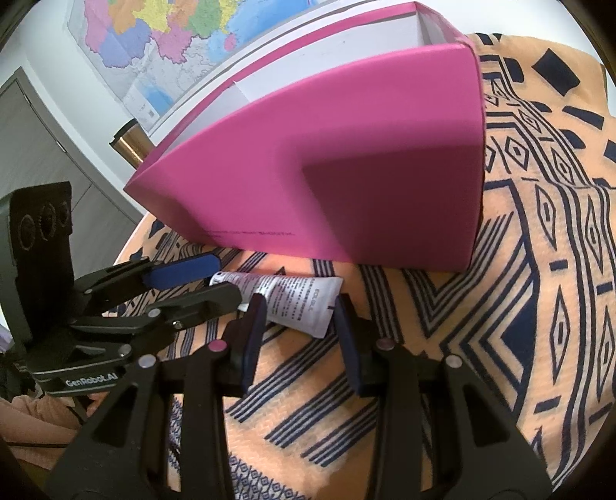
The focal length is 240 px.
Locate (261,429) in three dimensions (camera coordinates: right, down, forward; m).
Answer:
(-0.020, 0.103, 0.098)

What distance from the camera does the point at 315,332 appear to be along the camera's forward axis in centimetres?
12.0

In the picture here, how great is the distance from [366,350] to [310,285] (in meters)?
0.063

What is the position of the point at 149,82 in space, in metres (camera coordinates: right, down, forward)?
(-0.375, -0.400, 0.405)

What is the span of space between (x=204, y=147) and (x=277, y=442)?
0.148m

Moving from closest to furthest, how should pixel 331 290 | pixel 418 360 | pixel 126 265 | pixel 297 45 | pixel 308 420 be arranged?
pixel 418 360
pixel 308 420
pixel 331 290
pixel 126 265
pixel 297 45

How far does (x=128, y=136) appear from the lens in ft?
1.205

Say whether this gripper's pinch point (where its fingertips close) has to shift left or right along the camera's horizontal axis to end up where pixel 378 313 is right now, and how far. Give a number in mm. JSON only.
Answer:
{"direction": "right", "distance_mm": 39}

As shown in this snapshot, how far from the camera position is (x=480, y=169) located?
5.1 cm

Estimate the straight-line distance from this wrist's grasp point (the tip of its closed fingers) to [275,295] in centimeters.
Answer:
1.8

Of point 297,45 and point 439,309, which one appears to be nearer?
point 439,309

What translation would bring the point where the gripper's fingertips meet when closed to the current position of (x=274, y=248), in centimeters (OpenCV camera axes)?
(-1.8, -3.2, 3.6)

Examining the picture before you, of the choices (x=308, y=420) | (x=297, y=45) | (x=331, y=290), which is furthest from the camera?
(x=297, y=45)

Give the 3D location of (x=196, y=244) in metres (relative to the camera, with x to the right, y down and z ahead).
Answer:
(-0.114, 0.003, 0.248)

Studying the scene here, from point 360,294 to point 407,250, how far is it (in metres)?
0.037

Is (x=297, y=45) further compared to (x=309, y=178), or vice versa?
(x=297, y=45)

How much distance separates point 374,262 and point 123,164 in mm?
1252

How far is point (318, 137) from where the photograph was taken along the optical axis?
68 millimetres

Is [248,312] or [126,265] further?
[126,265]

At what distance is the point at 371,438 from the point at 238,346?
0.073m

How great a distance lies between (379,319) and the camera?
109 millimetres

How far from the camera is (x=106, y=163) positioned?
3.194ft

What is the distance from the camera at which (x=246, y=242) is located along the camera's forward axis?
17.7 centimetres

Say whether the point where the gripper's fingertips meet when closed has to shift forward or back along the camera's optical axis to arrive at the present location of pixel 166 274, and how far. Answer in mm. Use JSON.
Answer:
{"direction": "forward", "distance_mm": 21}

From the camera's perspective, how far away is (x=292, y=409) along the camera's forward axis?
100 millimetres

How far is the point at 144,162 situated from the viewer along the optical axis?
0.218 metres

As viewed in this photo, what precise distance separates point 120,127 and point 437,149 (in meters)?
0.989
